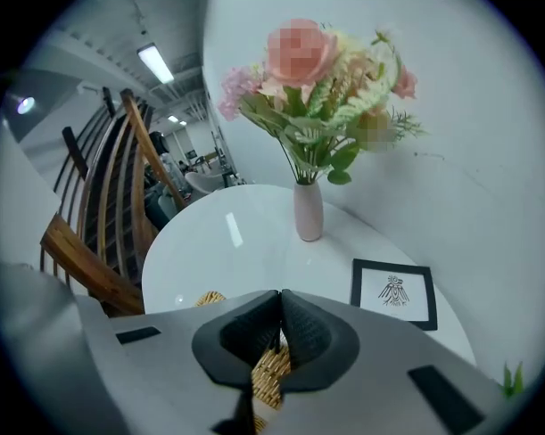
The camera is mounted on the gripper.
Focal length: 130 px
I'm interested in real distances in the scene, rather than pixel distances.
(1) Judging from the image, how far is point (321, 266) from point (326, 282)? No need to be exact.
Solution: about 32mm
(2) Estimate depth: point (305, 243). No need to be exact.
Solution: about 284mm
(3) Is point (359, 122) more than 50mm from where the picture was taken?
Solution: yes
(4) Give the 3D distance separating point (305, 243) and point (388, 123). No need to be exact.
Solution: about 249mm
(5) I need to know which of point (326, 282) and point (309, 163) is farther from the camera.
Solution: point (326, 282)
